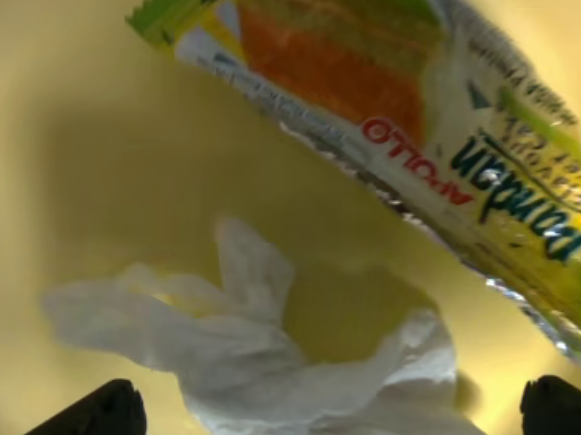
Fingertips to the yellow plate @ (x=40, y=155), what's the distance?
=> 8.4 cm
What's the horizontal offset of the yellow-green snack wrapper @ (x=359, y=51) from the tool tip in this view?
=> Right: 0.8 cm
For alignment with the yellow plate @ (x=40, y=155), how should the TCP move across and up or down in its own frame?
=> Left: 6.5 cm, up: 3.6 cm
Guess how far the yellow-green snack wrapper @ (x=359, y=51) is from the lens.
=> 11.9 cm
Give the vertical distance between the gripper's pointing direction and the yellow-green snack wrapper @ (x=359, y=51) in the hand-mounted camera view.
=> Up: 5.6 cm
